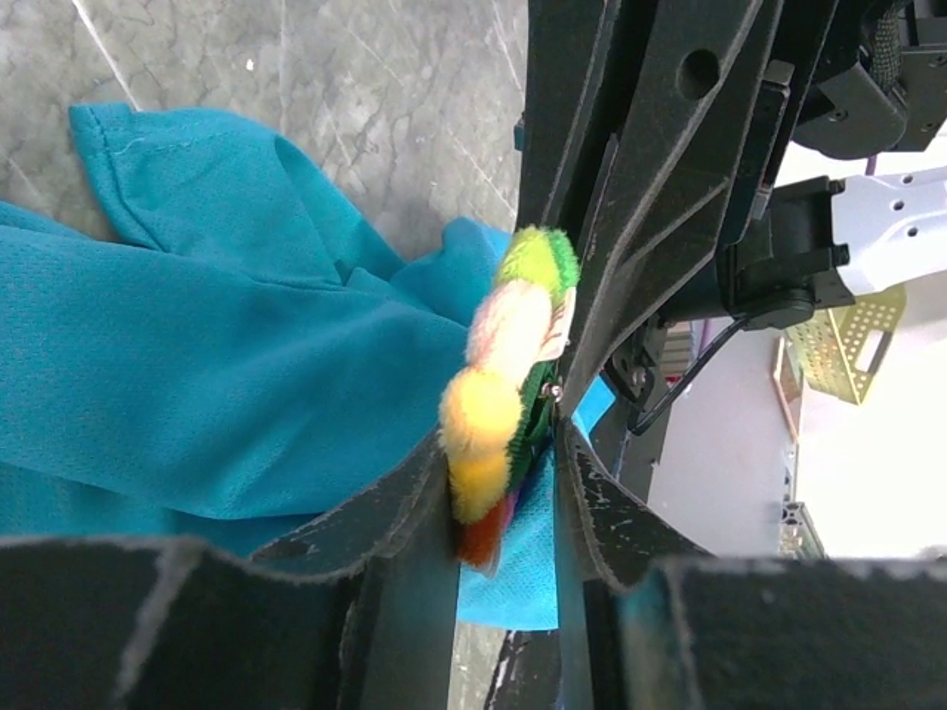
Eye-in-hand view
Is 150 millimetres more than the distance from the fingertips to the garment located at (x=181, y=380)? yes
